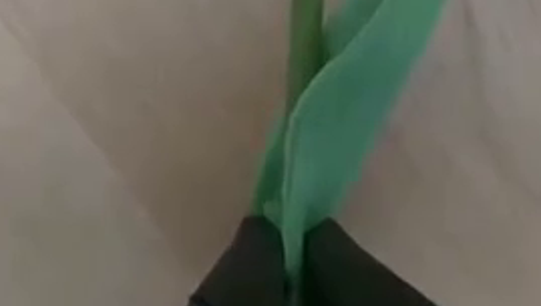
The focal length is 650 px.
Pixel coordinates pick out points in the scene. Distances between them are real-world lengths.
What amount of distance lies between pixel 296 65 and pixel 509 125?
1.29 inches

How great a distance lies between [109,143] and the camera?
96mm

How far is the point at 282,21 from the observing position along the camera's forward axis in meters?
0.093

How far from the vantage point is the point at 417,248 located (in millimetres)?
101

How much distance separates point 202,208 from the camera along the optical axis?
9.8 centimetres

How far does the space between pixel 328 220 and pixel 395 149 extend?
0.015m

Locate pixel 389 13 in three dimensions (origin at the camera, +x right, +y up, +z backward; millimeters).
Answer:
(17, 20, -93)

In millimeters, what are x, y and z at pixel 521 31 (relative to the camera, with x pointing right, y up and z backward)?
(36, 18, -95)

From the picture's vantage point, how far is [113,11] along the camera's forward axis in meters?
0.092

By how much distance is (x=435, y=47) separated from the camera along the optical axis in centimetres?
9.5

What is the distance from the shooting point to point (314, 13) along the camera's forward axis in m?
0.093

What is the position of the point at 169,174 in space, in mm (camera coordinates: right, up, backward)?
(-15, -3, -97)

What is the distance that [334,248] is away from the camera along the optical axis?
92 millimetres

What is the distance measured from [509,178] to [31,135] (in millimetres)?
72

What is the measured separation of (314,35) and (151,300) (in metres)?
0.048

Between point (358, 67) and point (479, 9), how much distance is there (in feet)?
0.063

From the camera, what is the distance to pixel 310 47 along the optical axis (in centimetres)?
9.4
